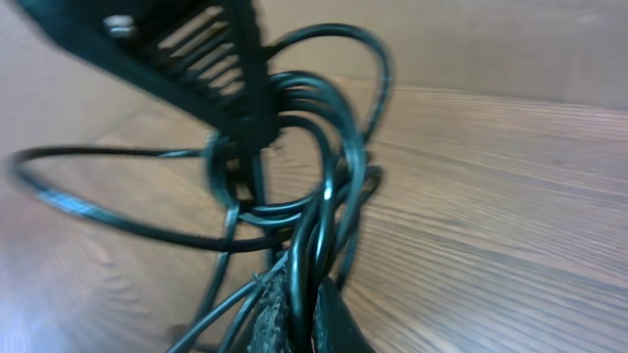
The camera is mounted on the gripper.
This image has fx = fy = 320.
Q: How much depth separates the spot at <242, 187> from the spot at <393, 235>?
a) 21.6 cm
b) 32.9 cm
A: a
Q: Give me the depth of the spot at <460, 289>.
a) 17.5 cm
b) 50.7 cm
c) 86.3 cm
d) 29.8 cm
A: d
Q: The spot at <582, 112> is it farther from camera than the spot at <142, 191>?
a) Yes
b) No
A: b
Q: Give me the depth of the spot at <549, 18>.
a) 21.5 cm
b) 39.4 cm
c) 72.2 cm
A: b
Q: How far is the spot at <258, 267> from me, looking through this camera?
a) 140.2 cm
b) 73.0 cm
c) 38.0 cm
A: c
